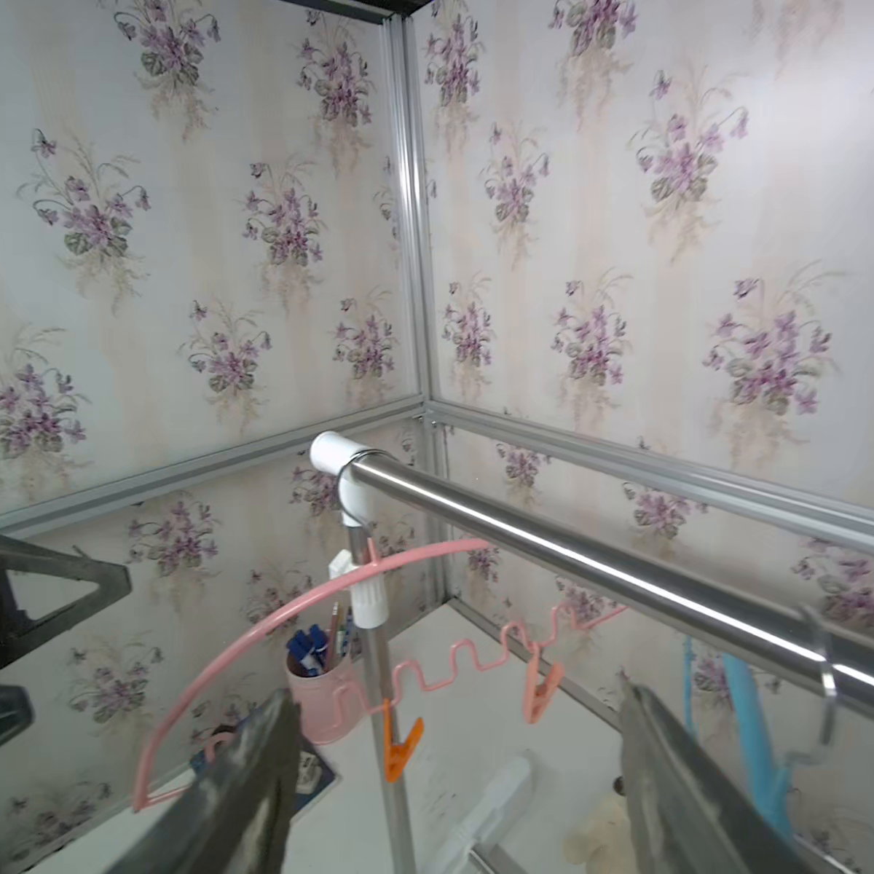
What is the projected distance from the fingertips to the orange clip at pixel x=398, y=751 along the approach direction (m)?
0.19 m
What's the left-right and up-down distance between where the gripper is pointing and the orange clip at pixel x=398, y=751 (m)?
left: 0.05 m / down: 0.32 m
